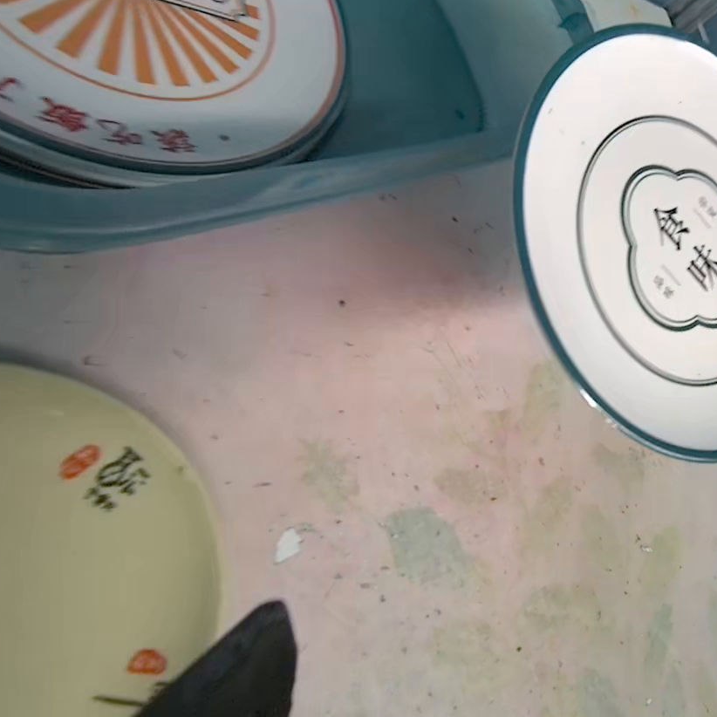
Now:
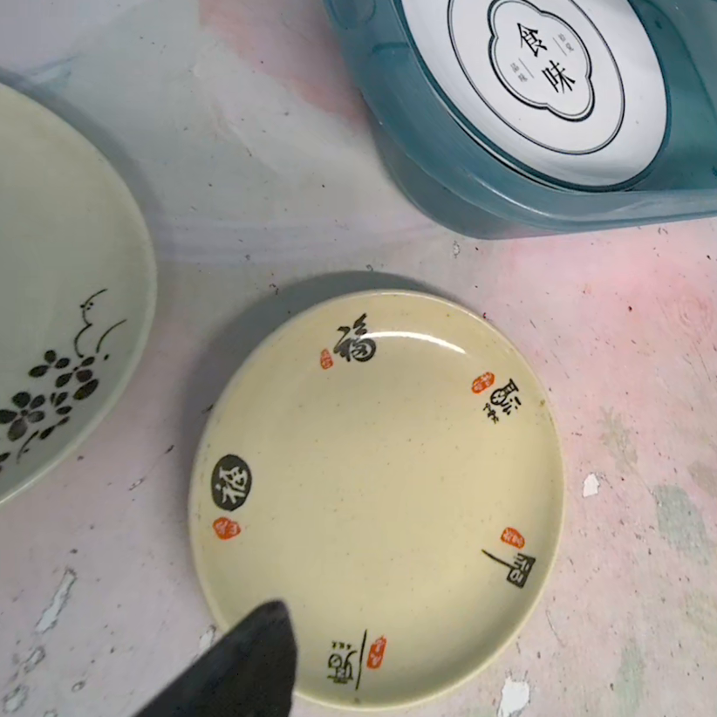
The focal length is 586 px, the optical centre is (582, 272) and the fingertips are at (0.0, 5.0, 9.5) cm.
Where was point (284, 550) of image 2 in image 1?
out of view
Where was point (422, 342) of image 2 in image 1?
out of view
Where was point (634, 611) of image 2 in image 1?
[362, 680]
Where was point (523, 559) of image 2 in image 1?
[166, 687]
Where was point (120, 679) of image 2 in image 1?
out of view
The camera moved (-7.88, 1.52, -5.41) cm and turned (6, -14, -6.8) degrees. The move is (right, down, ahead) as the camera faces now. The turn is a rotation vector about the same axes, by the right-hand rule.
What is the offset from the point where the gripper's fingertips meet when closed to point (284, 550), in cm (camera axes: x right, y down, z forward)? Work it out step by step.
Match in image 1: out of view, so can't triangulate
Estimated depth ~ 22.0 cm
Right of the camera ~ -11.2 cm
Down from the camera ~ 9.7 cm
Offset = (right, down, depth) - fingertips = (-11.2, 9.7, 22.0) - (0.0, 5.0, 9.5) = (-11.2, 4.7, 12.5) cm
If I closed now, would that point be between the fingertips? no
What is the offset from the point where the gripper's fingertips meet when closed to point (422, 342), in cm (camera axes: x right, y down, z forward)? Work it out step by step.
Match in image 1: out of view, so can't triangulate
Estimated depth ~ 27.8 cm
Right of the camera ~ -7.6 cm
Down from the camera ~ 3.1 cm
Offset = (right, down, depth) - fingertips = (-7.6, 3.1, 27.8) - (0.0, 5.0, 9.5) = (-7.6, -1.9, 18.3) cm
If I closed now, would that point be between the fingertips? no
